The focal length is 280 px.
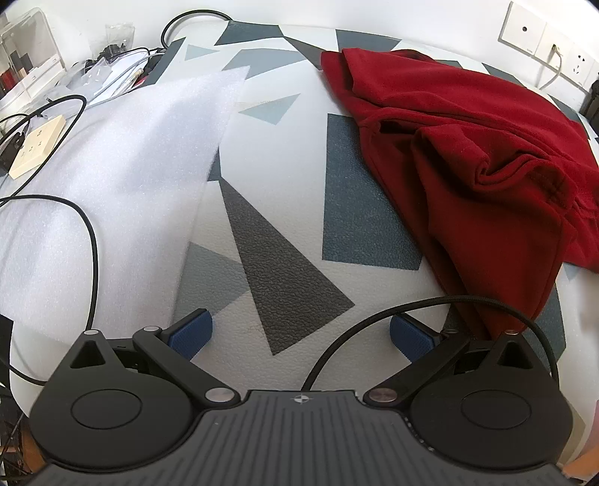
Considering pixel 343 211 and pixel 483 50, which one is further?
pixel 483 50

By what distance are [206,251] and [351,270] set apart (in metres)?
0.090

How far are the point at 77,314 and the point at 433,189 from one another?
0.255m

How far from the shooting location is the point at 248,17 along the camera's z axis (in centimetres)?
33.2

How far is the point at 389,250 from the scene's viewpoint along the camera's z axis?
0.553 ft

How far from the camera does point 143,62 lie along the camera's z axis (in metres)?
0.321

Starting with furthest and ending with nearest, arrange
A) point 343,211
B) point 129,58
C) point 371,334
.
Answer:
point 129,58 → point 343,211 → point 371,334

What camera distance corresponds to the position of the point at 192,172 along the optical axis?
0.199 meters

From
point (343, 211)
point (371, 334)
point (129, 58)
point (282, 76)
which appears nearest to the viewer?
point (371, 334)

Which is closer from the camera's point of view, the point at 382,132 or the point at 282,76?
the point at 382,132

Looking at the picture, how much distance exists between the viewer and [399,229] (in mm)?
175

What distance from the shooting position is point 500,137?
0.155m

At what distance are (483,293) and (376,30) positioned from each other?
43.1 centimetres

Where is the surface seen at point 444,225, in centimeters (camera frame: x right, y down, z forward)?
(8.4, -1.5, 15.0)

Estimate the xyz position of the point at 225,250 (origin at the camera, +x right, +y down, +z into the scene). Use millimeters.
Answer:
(-47, 0, 168)

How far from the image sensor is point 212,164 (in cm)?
20.2

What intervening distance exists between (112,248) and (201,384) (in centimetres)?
15.8

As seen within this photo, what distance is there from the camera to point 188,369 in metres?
0.070

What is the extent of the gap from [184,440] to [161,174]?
20.6 centimetres

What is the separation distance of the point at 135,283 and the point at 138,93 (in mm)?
267

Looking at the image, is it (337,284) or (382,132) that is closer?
(337,284)

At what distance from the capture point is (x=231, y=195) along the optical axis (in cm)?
18.7

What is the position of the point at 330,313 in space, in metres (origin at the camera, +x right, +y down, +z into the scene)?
(0.016, 0.035, 0.151)
